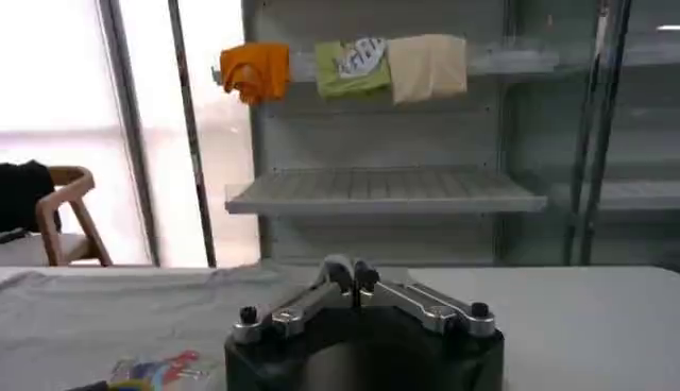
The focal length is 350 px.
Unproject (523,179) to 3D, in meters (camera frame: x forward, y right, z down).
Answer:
(1.115, 0.571, -0.074)

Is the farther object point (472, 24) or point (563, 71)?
point (472, 24)

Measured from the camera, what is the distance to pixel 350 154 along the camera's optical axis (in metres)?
1.341

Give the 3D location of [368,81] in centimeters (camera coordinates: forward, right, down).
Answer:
(89.4, 6.1, -30.7)

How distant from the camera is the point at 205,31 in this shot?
1476 mm

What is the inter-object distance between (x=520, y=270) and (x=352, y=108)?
0.965 metres

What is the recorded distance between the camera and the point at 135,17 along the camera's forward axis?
152.0 cm

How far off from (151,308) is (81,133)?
1754 mm

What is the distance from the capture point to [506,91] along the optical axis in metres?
1.210

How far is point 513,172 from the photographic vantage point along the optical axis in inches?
46.72

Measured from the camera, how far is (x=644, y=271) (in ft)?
1.437

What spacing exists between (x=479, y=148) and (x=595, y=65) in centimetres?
54.9

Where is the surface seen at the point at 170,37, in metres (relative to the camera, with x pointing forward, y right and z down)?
(1.521, -0.757, -0.716)

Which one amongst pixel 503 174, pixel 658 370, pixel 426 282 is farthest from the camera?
pixel 503 174

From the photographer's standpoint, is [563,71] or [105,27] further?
[105,27]

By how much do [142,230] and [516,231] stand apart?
1.731 meters

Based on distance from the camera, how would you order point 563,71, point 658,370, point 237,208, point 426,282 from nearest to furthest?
1. point 658,370
2. point 426,282
3. point 563,71
4. point 237,208

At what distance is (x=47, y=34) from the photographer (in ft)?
5.232

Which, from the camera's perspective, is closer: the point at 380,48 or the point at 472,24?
the point at 380,48

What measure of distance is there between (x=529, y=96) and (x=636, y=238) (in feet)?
2.200

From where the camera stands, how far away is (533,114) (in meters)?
1.038

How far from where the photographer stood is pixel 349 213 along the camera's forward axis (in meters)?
0.992

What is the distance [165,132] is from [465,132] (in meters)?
1.335
